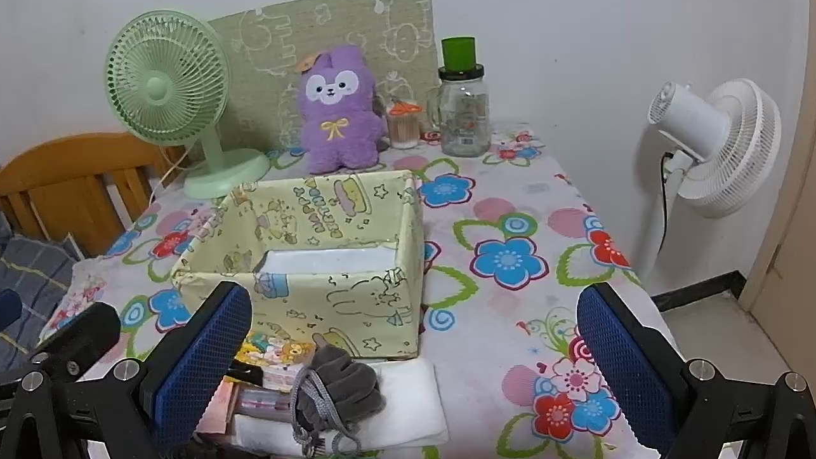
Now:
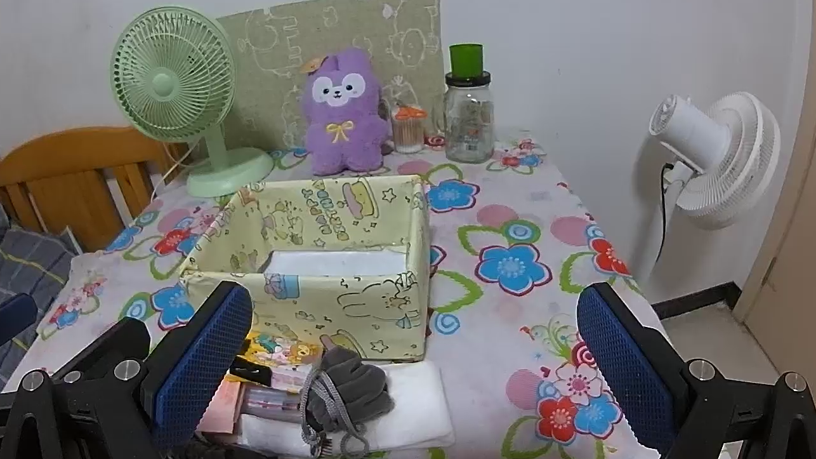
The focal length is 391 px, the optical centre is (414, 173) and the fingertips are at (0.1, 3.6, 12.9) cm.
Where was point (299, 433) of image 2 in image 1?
[290, 433]
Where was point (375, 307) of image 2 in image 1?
[366, 304]
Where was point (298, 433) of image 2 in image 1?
[289, 433]
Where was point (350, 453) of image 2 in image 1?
[342, 452]
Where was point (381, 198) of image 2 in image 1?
[373, 194]
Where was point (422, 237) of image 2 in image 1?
[412, 233]
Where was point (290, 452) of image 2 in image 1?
[282, 451]
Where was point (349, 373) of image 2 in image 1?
[339, 372]
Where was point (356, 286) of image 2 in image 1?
[345, 283]
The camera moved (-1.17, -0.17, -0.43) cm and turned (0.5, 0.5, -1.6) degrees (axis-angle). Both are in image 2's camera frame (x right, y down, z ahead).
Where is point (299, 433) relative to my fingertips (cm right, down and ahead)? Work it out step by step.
In image 1: (290, 433)
Lens distortion: too large to triangulate
Depth ≈ 22.0 cm
Right of the camera ≈ -8.0 cm
Down from the camera ≈ 18.2 cm
Offset = (right, down, depth) - fingertips = (-8.0, 18.2, 22.0) - (0.1, 3.6, 12.9) = (-8.1, 14.6, 9.1) cm
Between the fingers? no
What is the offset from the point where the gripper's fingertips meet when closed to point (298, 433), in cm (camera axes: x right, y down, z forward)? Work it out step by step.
In image 1: (289, 433)
Lens distortion: too large to triangulate
Depth ≈ 22.0 cm
Right of the camera ≈ -8.1 cm
Down from the camera ≈ 18.2 cm
Offset = (right, down, depth) - fingertips = (-8.1, 18.2, 22.0) - (0.1, 3.6, 12.9) = (-8.2, 14.6, 9.1) cm
Between the fingers? no
